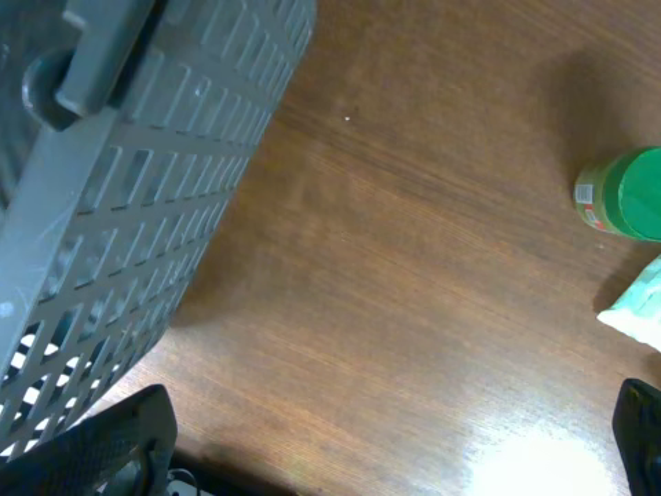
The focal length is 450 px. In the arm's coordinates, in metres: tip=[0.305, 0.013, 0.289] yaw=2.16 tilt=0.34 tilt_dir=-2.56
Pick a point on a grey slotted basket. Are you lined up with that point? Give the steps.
Grey slotted basket: at (128, 181)
Going straight down, the gripper lands at: (396, 249)
Offset right in the image ≈ -0.106 m
Offset up in the image ≈ 0.049 m
Image right, in the arm's axes = (cos(yaw), sin(yaw)) = (cos(2.16), sin(2.16)) = (-0.556, 0.831)
Image up, in the arm's axes = (-sin(yaw), cos(yaw)) = (-0.831, -0.556)
Move = offset right · image right + offset up · image up = -0.106 · (-0.556, 0.831) + 0.049 · (-0.831, -0.556) = (0.018, -0.115) m
New position = tip + move = (0.305, 0.013) + (0.018, -0.115) = (0.323, -0.102) m
Distance to move = √(0.018² + (-0.115)²) = 0.116 m
Lined up (within 0.02 m)? 0.116 ≥ 0.02, so no
